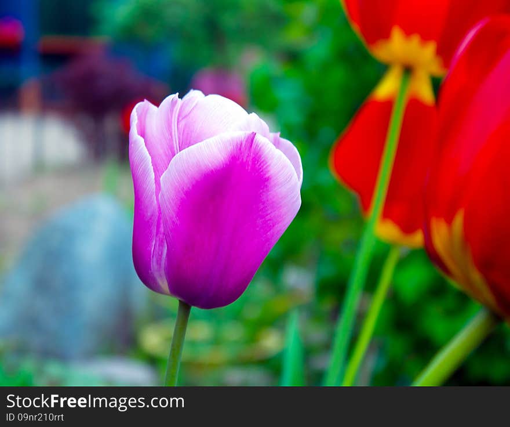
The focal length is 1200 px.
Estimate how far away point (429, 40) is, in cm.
46.2
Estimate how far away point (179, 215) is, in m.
0.36
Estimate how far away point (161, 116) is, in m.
0.36
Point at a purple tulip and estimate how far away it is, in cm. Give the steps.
Location: (207, 196)
Edges: (206, 308), (209, 96)
Apparent size = √((209 - 206)² + (308 - 96)²) = 212 px
Actual size ≈ 6.4 cm
Distance = focal length · actual size / apparent size = 1200 · 6.4 / 212 = 36.2 cm
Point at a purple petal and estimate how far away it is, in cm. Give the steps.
Location: (145, 206)
Edges: (138, 104), (153, 290)
Apparent size = √((153 - 138)² + (290 - 104)²) = 187 px
Actual size ≈ 5.7 cm
Distance = focal length · actual size / apparent size = 1200 · 5.7 / 187 = 36.6 cm
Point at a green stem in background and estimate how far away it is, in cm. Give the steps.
Location: (365, 241)
Edges: (331, 385), (407, 72)
Apparent size = √((407 - 331)² + (385 - 72)²) = 322 px
Actual size ≈ 11.8 cm
Distance = focal length · actual size / apparent size = 1200 · 11.8 / 322 = 44.0 cm
